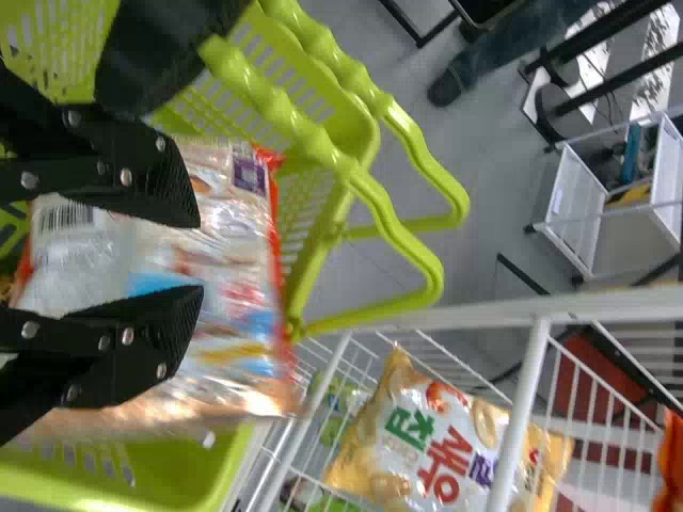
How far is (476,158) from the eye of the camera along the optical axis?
1875 millimetres

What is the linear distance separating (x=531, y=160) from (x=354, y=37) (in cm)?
105.9

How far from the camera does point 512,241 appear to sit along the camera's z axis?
188.8 centimetres

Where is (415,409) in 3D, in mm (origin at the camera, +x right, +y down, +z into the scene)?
(83, 186, 501)

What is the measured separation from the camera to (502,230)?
1870 mm

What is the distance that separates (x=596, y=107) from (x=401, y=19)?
142.0 cm

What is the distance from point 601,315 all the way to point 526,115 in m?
2.126

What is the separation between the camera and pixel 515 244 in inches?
74.68

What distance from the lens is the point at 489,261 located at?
1789 millimetres

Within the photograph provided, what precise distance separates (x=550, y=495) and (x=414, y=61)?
68.03 inches

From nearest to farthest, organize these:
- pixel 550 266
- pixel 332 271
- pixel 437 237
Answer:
1. pixel 332 271
2. pixel 437 237
3. pixel 550 266

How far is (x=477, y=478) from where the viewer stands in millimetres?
467

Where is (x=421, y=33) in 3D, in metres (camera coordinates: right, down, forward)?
(0.322, -0.950, 1.800)

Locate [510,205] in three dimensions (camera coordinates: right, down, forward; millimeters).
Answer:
(756, -223, 1932)

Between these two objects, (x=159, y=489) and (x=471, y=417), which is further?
(x=471, y=417)

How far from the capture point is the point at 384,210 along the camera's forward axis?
0.172m

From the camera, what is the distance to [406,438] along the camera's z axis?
19.11 inches

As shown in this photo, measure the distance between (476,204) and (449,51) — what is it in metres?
0.727

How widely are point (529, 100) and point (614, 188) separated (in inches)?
29.07

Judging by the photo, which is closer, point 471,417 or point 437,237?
point 471,417

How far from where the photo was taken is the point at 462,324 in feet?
1.236

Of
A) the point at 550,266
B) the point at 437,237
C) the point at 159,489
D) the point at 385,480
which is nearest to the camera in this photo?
the point at 159,489

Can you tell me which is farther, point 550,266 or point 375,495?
point 550,266
